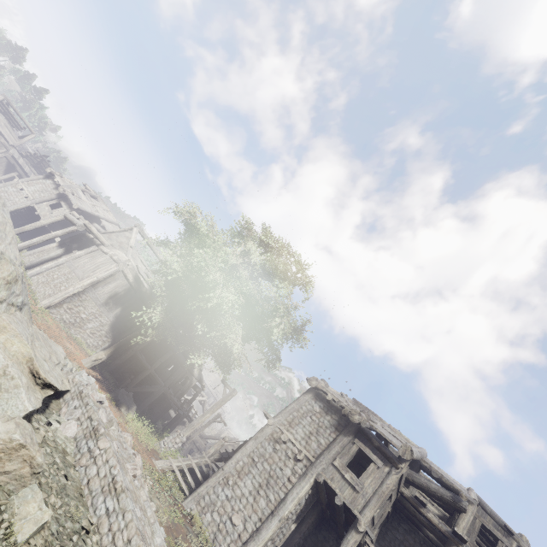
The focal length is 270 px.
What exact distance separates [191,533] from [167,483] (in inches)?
94.6

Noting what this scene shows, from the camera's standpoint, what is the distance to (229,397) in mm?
16172

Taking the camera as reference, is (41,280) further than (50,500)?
Yes

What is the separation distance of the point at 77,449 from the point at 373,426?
1089 cm

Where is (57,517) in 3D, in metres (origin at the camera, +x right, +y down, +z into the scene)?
(-4.11, 4.65, 5.21)

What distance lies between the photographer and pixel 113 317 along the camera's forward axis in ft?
64.3

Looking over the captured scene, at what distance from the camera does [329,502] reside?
40.3 feet

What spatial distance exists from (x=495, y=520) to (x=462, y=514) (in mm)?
3115

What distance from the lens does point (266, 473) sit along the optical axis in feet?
37.7

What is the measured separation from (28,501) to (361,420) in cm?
1142

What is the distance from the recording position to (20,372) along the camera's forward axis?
20.0ft

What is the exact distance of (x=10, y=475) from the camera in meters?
4.70

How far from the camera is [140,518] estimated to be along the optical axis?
669cm

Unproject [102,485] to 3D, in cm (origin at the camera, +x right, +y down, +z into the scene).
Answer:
(-406, 503, 648)

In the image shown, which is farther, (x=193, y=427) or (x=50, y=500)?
(x=193, y=427)

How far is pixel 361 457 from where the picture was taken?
13.8 meters

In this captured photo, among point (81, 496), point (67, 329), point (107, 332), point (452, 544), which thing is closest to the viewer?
point (81, 496)

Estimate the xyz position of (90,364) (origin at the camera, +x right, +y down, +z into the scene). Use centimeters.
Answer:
(-987, 490, 1473)

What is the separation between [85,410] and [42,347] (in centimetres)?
231

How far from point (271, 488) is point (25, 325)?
10531mm

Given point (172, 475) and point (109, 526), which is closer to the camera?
point (109, 526)

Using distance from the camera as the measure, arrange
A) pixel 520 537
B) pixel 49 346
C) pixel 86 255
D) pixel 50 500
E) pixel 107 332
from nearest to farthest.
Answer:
pixel 50 500, pixel 49 346, pixel 520 537, pixel 107 332, pixel 86 255

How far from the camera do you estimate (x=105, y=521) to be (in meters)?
5.89
